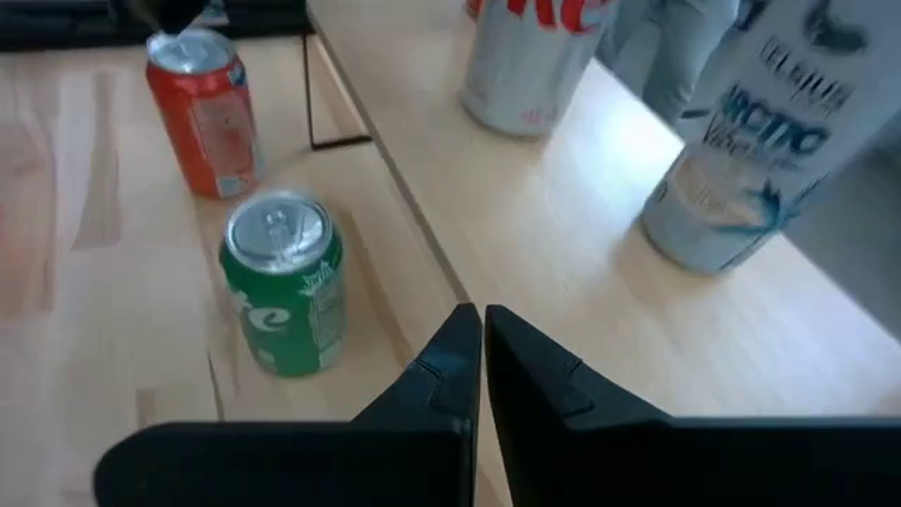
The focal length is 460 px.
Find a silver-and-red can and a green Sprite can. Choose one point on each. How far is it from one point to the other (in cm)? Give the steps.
Silver-and-red can: pixel (539, 34), depth ≈ 23.2 cm
Green Sprite can: pixel (283, 248), depth ≈ 22.6 cm
Gap across the image ≈ 16.8 cm
Depth gap = 23.2 − 22.6 = 0.6 cm
Straight-line distance = √(gap across the image² + depth gap²) = √(16.8² + 0.6²) = 16.8 cm
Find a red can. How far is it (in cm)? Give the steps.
Position in the image: (194, 68)
Edge pixels: (165, 125), (248, 97)
Size in pixels = √((248 − 165)² + (125 − 97)²) = 88 px
Actual size ≈ 6.2 cm
Distance = focal length × actual size / size in pixels = 460 × 6.2 / 88 = 32.4 cm
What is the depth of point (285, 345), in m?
0.265
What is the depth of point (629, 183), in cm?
26.6
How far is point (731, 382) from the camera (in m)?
0.195
